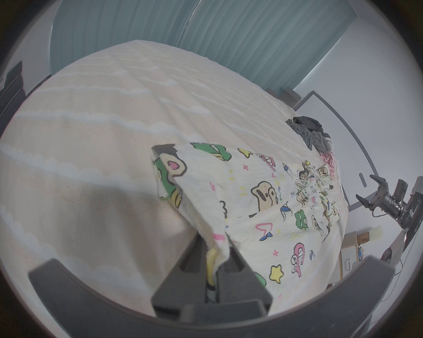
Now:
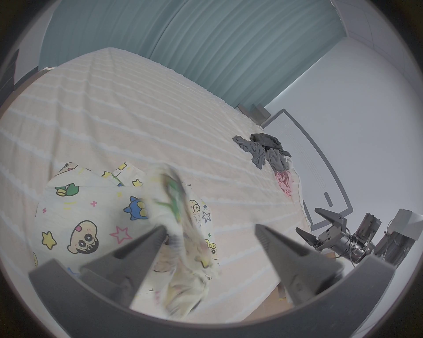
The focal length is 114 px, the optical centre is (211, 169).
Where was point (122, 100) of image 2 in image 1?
[202, 81]
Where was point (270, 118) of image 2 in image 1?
[301, 101]
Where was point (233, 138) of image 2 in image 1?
[287, 122]
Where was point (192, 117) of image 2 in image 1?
[256, 102]
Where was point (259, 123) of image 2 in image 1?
[291, 106]
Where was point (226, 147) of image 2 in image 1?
[288, 130]
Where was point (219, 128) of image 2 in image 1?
[274, 112]
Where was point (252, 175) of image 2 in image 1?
[310, 155]
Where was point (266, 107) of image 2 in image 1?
[295, 90]
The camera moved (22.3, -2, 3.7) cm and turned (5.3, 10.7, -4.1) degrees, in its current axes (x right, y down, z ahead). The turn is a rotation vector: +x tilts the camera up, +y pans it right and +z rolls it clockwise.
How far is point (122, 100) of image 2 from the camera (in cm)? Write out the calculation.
Same point in image 1: (202, 81)
Lens distortion: too large to triangulate
Estimated depth ≈ 27.5 cm
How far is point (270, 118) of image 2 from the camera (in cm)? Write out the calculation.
Same point in image 1: (301, 101)
Lens distortion: too large to triangulate
Estimated depth ≈ 148.9 cm
